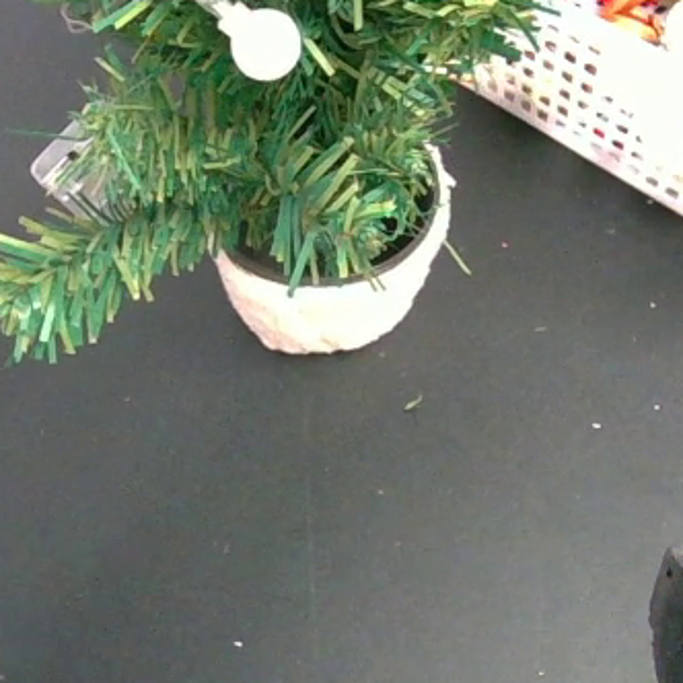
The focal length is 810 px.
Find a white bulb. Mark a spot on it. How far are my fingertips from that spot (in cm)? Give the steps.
Where the fingertips would meet: pixel (279, 600), depth ≈ 9.6 cm
White bulb: pixel (264, 36), depth ≈ 17.9 cm
Forward = object depth - fingertip depth = 17.9 - 9.6 = 8.3 cm
Right of the fingertips ≈ -0.3 cm
Down from the fingertips ≈ -9.6 cm
Total distance = √(forward² + right² + down²) = √(8.3² + (-0.3)² + (-9.6)²) = 12.7 cm
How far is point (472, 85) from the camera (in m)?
0.439
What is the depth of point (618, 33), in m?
0.314
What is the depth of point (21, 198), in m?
0.424
